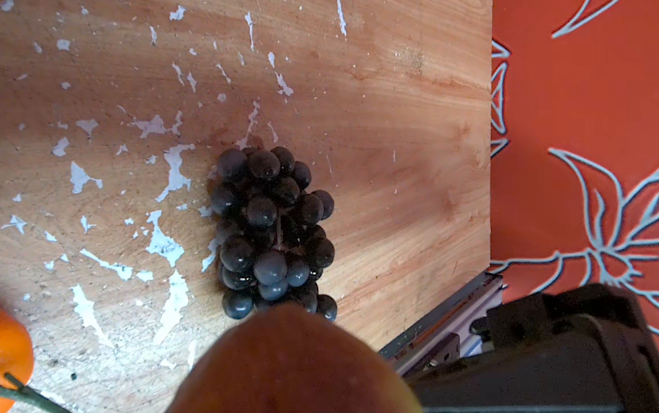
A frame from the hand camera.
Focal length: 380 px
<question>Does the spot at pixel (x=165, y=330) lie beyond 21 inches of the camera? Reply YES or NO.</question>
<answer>NO</answer>
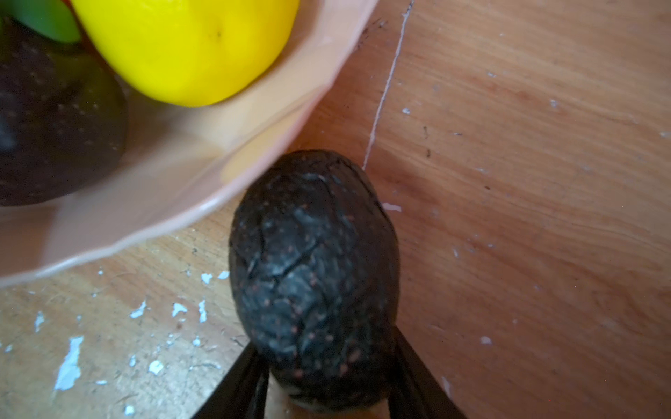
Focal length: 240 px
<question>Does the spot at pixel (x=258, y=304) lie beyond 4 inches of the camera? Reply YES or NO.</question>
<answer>NO</answer>
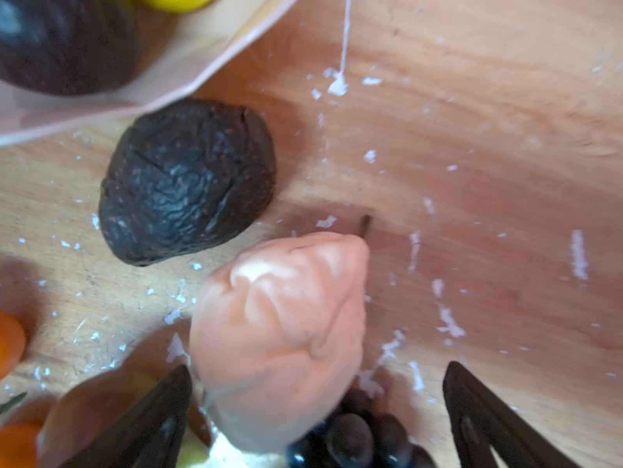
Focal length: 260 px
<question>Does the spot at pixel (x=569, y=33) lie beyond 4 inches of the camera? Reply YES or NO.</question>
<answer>YES</answer>
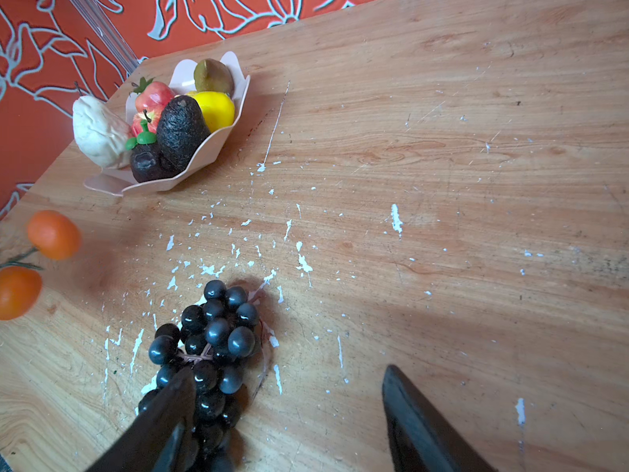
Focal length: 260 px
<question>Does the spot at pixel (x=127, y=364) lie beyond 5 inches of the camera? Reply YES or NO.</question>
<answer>YES</answer>
